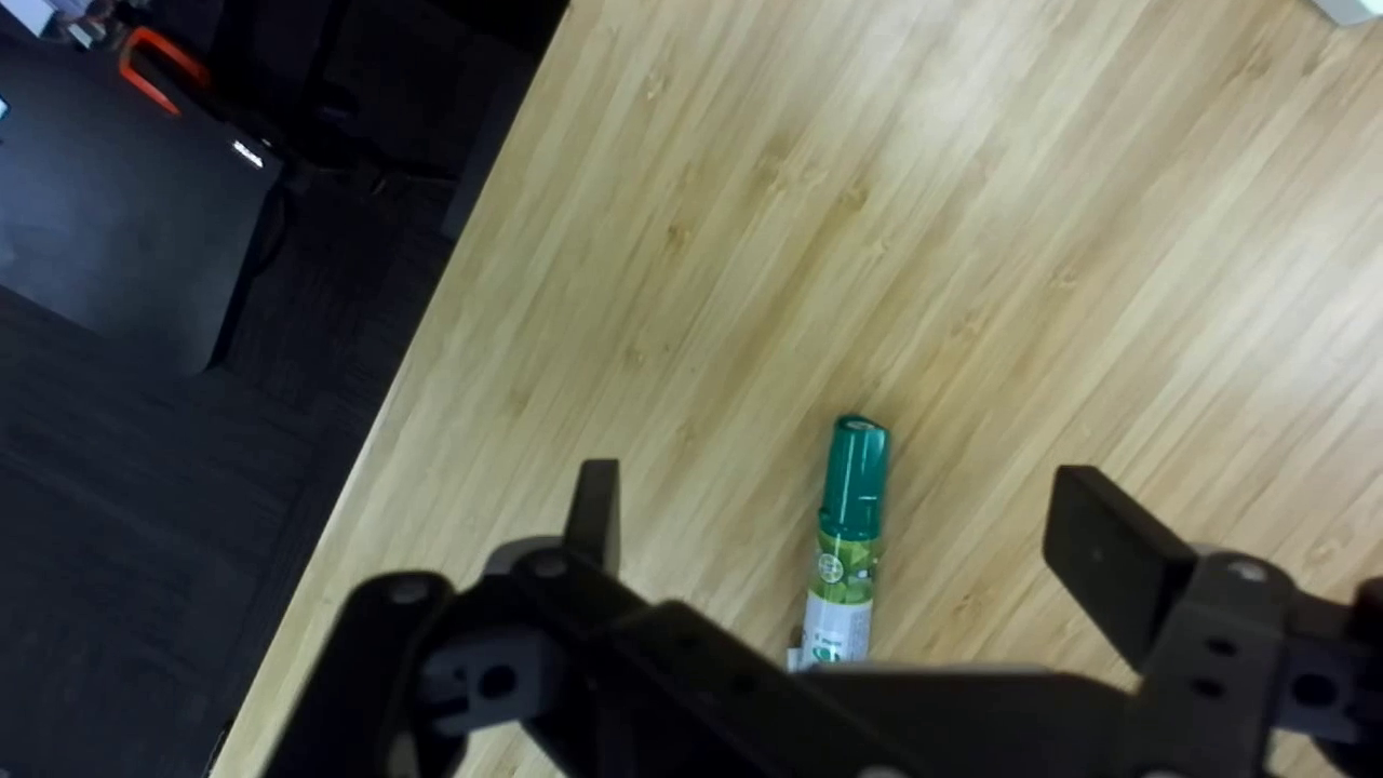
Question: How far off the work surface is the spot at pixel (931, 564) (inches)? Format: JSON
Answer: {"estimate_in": 0.0}

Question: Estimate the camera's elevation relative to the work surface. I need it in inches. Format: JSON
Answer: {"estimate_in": 9.7}

